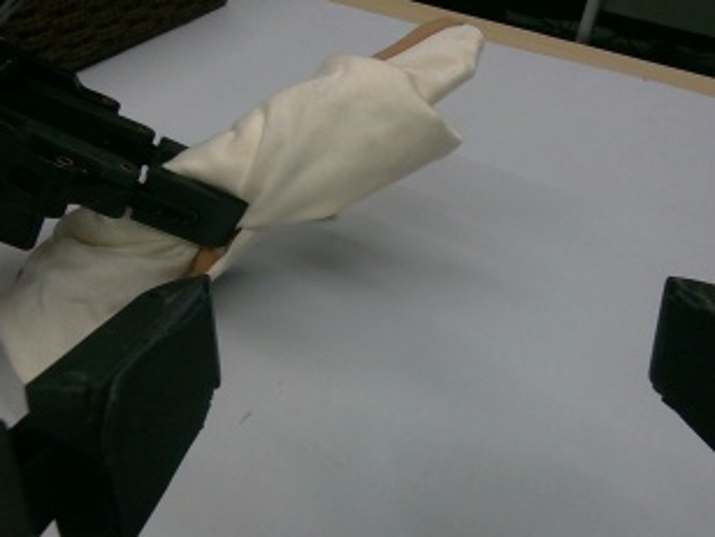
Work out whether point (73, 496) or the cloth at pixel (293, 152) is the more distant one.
the cloth at pixel (293, 152)
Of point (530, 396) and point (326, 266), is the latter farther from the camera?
yes
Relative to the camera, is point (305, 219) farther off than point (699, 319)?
yes
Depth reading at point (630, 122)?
34.7 centimeters
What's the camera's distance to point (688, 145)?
32.8 centimeters
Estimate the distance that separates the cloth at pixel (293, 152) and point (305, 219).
3.0 centimeters
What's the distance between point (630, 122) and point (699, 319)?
32.2 centimeters
